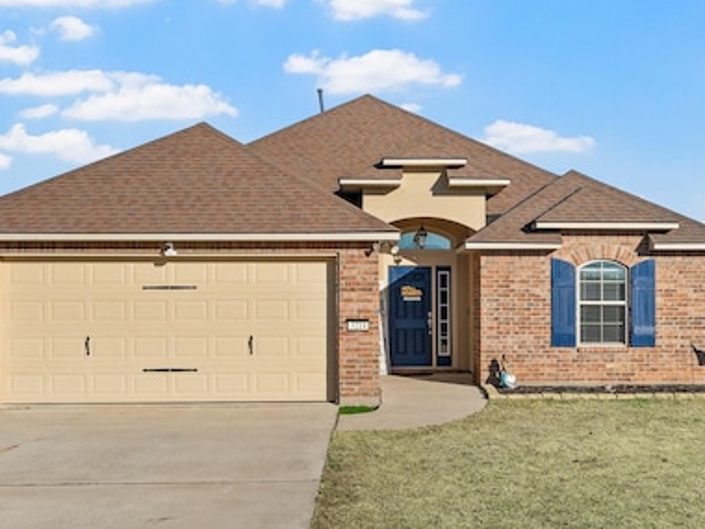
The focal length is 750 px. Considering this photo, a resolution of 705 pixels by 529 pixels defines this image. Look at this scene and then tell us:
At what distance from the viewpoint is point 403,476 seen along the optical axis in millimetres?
7612

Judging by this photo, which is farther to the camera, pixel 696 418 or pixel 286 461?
pixel 696 418

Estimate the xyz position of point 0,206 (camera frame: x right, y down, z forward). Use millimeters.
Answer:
(-5660, -924, 11950)

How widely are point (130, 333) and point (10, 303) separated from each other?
1.97m

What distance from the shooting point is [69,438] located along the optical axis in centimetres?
953

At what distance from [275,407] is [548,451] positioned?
4527mm

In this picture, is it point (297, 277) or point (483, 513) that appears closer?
point (483, 513)

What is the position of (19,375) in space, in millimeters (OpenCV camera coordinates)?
(-5292, 1769, 11768)

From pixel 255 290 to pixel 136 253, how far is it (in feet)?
6.44

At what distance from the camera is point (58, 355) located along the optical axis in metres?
11.8

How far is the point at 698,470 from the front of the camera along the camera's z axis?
7.90m

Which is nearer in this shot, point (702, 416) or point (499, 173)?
point (702, 416)

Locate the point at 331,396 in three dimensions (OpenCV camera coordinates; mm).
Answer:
(-344, 2101, 11915)

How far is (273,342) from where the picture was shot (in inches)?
469

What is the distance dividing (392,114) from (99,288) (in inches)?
387

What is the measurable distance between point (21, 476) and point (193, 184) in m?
6.07

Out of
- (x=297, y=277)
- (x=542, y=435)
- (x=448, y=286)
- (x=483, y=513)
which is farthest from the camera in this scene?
(x=448, y=286)

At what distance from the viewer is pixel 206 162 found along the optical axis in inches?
513

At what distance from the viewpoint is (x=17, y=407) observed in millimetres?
11653

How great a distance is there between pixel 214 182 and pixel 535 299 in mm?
6149

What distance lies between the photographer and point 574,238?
13.9 meters

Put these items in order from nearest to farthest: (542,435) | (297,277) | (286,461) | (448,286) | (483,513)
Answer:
(483,513) < (286,461) < (542,435) < (297,277) < (448,286)

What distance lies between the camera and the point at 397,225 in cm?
1610
